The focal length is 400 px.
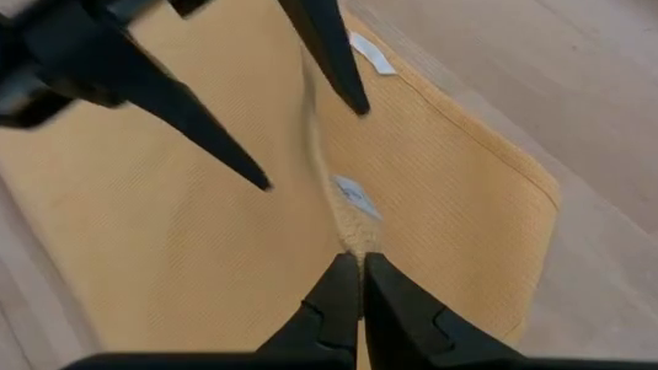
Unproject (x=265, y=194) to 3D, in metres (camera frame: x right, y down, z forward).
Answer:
(-0.055, 0.009, 0.344)

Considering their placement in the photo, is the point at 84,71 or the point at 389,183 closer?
the point at 84,71

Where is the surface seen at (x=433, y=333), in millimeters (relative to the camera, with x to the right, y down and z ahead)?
(17, 24, 63)

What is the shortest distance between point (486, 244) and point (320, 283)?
0.833 feet

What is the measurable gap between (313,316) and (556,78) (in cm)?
33.9

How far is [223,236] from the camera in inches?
13.46

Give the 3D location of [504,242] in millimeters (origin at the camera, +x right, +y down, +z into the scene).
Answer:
(134, 44, 302)

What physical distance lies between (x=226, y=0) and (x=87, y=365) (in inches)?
16.37

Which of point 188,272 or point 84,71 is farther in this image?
point 188,272

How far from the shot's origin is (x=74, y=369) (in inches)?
1.34

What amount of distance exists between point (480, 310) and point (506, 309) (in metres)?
0.02

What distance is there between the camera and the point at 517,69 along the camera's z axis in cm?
33.5

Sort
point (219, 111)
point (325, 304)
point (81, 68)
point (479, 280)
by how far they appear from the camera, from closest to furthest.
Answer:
1. point (325, 304)
2. point (81, 68)
3. point (479, 280)
4. point (219, 111)

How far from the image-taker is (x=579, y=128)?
1.030ft

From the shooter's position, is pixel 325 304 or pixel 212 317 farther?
pixel 212 317

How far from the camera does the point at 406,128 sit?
1.110ft

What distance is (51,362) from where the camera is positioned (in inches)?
13.41

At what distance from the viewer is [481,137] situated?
324mm

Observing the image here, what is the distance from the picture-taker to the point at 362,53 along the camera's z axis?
0.36 meters

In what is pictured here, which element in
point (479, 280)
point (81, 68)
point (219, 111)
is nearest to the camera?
point (81, 68)

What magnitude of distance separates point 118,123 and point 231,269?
189 millimetres

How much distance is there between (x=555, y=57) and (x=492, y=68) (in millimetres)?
50

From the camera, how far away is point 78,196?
1.238 feet
